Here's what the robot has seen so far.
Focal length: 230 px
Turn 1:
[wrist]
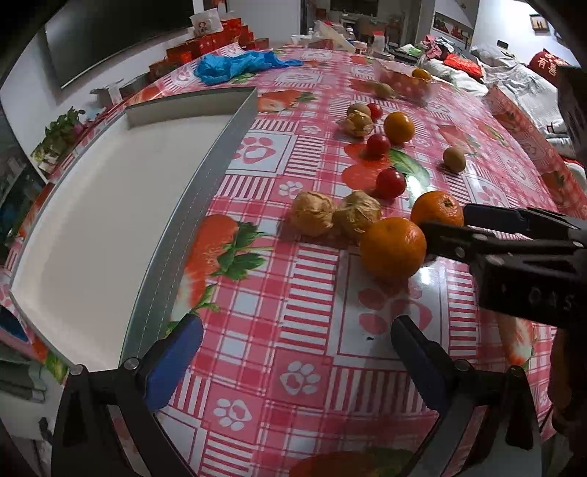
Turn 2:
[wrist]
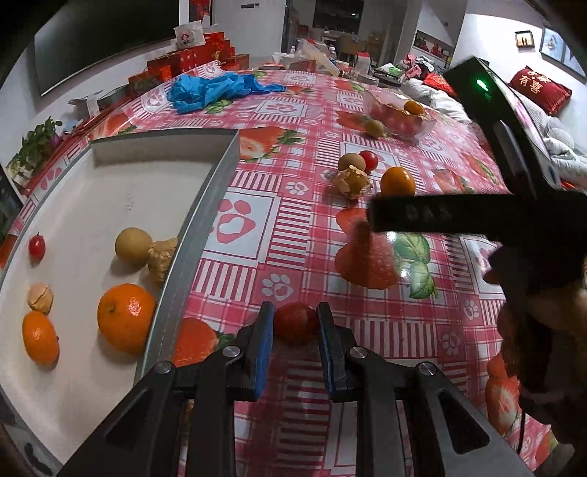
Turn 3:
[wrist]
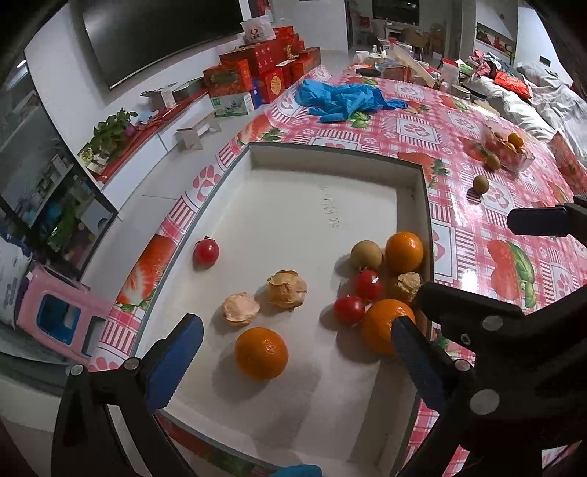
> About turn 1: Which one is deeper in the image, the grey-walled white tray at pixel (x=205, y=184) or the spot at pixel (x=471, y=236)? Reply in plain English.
I'd go with the grey-walled white tray at pixel (x=205, y=184).
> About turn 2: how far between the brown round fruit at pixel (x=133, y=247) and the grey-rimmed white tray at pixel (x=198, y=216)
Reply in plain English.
I'd say 48 millimeters.
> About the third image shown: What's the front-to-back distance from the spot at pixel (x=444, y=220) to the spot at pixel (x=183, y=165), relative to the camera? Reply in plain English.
About 1085 millimeters.
